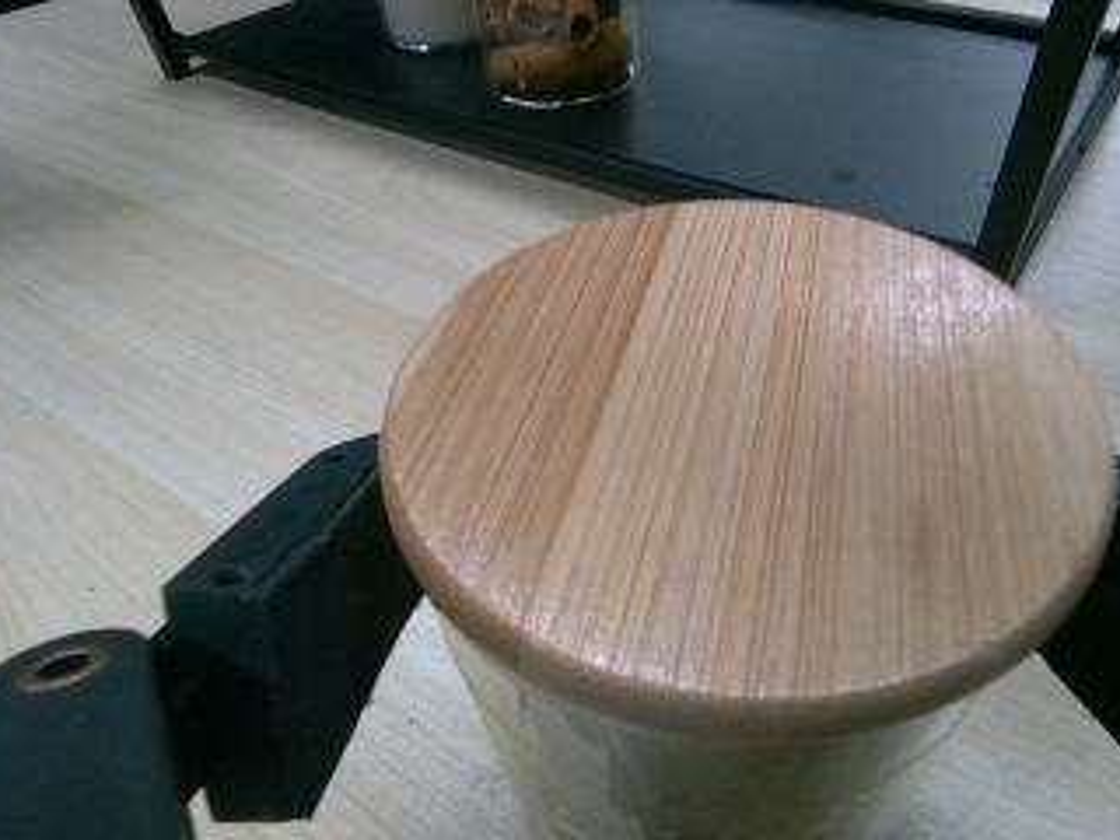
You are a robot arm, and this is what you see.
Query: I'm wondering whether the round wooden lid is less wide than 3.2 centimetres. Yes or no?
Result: No
